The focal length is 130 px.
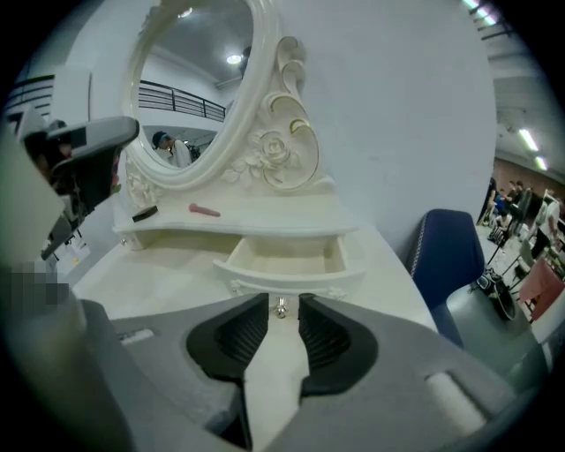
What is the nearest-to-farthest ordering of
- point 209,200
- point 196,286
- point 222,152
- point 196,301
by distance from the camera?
point 196,301 < point 196,286 < point 222,152 < point 209,200

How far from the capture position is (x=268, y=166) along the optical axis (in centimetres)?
24.8

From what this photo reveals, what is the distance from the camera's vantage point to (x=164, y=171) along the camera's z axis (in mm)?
286

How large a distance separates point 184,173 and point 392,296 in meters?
0.487

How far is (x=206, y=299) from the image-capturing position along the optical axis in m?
0.184

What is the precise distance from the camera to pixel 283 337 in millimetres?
128

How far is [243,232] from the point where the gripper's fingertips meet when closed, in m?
0.107

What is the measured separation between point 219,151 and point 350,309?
325mm

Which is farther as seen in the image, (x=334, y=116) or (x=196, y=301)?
(x=334, y=116)

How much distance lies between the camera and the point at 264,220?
20.1cm

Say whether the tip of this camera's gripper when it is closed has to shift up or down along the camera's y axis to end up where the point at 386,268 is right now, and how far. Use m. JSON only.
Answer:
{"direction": "down", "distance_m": 0.024}

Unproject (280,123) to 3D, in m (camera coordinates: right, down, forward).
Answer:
(-0.007, -0.195, 0.216)

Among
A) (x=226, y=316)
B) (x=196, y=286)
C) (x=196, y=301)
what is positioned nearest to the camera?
(x=226, y=316)

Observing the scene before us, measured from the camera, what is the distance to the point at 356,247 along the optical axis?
0.853 feet

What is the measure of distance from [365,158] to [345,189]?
81 mm

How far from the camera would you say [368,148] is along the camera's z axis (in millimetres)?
231

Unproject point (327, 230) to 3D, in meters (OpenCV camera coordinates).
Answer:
(0.056, 0.006, 0.166)

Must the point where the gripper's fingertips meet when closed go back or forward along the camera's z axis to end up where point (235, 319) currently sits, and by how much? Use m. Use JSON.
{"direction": "back", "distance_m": 0.043}

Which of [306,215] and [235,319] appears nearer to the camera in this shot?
[235,319]

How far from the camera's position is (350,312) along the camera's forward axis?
0.068 meters

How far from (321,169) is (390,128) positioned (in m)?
0.183

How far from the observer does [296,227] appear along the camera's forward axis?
0.174 meters

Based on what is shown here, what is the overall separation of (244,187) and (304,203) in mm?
140

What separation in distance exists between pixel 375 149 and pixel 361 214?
159 millimetres

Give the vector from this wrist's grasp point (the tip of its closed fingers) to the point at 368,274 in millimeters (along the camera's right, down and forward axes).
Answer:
(152, 30, 92)

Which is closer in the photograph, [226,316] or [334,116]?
[226,316]

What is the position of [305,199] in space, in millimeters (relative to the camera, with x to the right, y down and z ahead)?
(44, -57, 274)
